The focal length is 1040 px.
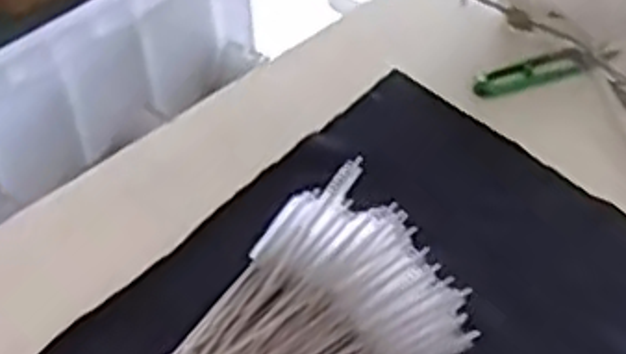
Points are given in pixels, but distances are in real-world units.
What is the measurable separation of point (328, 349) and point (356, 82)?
251mm

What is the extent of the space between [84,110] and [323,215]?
647 millimetres

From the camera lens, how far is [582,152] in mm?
680

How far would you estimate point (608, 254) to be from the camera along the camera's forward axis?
2.030 feet

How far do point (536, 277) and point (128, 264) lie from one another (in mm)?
243

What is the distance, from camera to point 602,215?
0.642 metres

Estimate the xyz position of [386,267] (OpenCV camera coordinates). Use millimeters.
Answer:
(40, 49, 560)

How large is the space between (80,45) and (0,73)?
101 millimetres

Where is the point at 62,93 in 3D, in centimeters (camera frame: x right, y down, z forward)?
(-27.4, -9.1, 115.6)

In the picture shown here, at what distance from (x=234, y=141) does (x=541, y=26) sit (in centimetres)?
24.5

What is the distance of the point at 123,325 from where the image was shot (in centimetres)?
58.7

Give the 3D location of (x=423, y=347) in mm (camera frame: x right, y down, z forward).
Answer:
(59, 91, 551)

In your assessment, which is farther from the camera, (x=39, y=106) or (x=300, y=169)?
(x=39, y=106)

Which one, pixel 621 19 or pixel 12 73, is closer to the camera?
pixel 621 19

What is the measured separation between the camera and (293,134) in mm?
698

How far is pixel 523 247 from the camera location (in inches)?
24.32

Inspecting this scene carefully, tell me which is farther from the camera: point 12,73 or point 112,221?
point 12,73

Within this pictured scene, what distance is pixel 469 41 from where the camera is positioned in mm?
750

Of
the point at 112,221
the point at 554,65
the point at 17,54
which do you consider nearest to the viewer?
the point at 112,221

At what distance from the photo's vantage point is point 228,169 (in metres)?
0.681

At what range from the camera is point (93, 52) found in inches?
46.08

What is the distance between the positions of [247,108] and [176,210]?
0.093m

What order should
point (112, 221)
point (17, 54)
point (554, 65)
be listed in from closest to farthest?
1. point (112, 221)
2. point (554, 65)
3. point (17, 54)
